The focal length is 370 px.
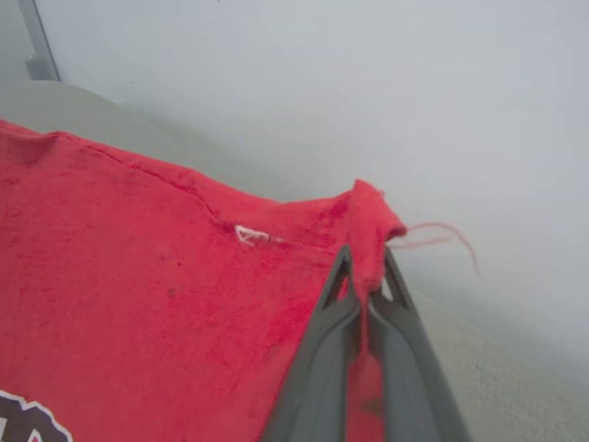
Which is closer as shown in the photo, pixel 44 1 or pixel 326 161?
pixel 326 161

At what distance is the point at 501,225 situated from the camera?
426mm

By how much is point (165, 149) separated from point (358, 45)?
0.295m

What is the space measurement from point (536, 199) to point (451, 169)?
10.7 cm

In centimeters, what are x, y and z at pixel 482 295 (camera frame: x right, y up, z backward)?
(27.4, -10.8, -49.2)

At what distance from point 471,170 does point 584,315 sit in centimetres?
24.2

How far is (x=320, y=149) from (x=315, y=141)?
0.013 meters

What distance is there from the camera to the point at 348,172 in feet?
1.786

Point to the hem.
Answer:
[363, 222]

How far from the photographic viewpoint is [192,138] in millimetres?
758

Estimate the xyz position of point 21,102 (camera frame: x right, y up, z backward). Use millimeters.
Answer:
(-403, 177, -610)

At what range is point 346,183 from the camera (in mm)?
561

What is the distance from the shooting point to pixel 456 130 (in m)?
0.409

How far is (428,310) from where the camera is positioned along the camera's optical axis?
396 mm

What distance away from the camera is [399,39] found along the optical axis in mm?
406

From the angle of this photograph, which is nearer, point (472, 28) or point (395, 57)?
point (472, 28)

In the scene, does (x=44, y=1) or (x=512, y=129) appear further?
(x=44, y=1)

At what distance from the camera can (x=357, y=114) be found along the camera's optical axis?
489 mm
